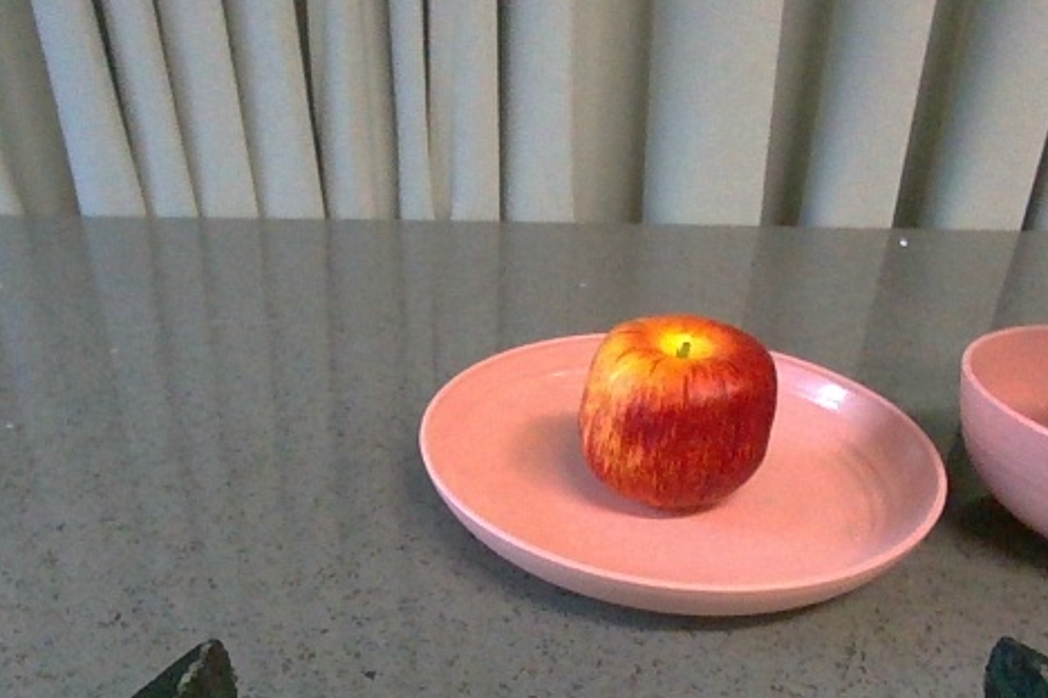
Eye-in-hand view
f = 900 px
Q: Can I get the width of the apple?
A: Approximately 67 millimeters.
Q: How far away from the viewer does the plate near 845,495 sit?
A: Estimated at 342 millimeters.
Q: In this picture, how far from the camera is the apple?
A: Looks like 299 millimeters.
